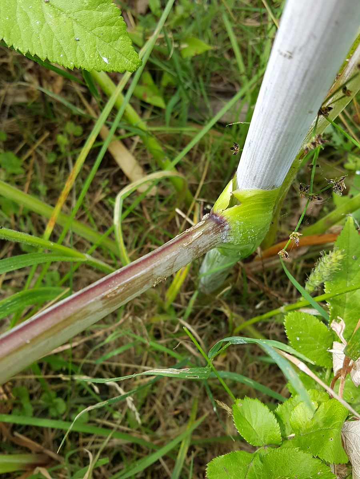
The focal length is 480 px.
What's the distance to the green leaflet near [322, 433] from the camera position? Roughly is fine.
=> Around 275 millimetres.
Next, the distance between the point at [293, 46] and the narrow grass leaf near [161, 372]. Roughly is fine.
=> Estimated: 184 millimetres.
Which is nearer to us in this shot, the point at [293, 46] or the narrow grass leaf near [161, 372]?
=> Should be the point at [293, 46].
hey which is further back, the point at [121, 281] or the point at [313, 326]
=> The point at [313, 326] is the farther one.
